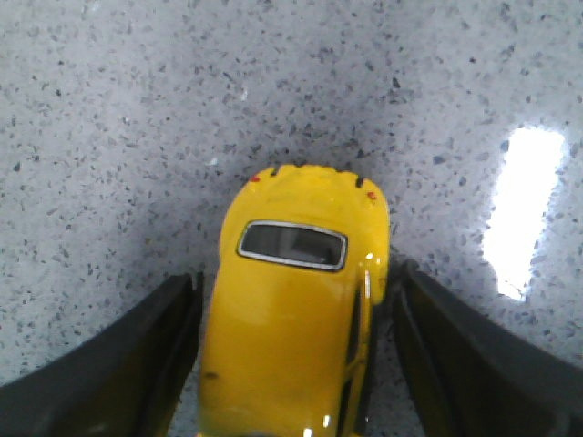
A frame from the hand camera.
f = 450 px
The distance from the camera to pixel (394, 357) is 13.4 cm.
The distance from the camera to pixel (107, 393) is 6.9 cm.
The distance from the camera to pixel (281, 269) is 10.3 cm.
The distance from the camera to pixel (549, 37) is 12.4 cm.
